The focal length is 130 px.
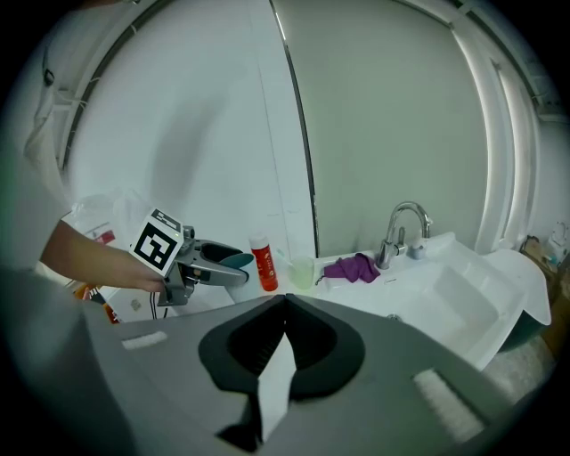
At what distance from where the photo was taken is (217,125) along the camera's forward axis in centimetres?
35.6

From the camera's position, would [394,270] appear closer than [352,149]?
Yes

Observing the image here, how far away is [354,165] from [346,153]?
0.183 feet

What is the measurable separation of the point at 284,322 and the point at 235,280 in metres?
0.139

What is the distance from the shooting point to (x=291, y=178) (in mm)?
400

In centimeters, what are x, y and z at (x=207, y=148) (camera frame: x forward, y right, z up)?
(38.6, -27.0, 27.5)

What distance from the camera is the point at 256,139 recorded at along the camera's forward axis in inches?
14.46

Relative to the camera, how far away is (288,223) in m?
0.453

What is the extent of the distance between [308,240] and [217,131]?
48.8 cm

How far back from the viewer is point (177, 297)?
0.558 ft

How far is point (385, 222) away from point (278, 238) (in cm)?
52.0

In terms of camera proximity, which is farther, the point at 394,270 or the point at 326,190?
the point at 326,190

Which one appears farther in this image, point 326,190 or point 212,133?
point 326,190

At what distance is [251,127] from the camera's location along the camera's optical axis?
1.164 ft

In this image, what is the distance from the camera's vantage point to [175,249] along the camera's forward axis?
15.2cm

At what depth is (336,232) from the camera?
1.966ft

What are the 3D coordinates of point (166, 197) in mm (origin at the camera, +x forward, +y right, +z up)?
(464, -512, 133)
